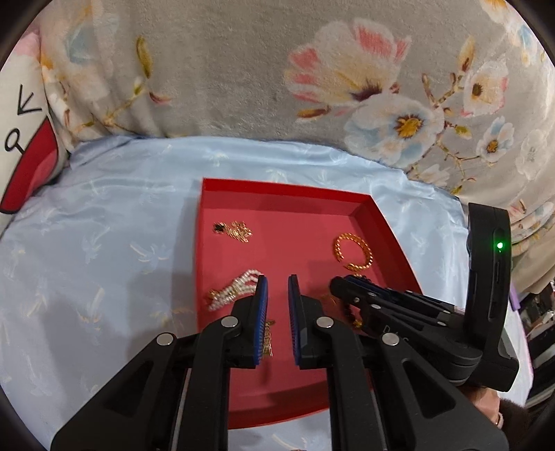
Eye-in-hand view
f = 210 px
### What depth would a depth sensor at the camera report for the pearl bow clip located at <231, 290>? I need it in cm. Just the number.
18.8

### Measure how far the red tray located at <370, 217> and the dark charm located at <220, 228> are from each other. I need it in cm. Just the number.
21.4

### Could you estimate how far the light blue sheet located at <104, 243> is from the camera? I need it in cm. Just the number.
18.5

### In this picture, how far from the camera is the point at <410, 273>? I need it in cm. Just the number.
22.3

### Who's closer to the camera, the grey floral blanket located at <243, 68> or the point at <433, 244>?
grey floral blanket located at <243, 68>

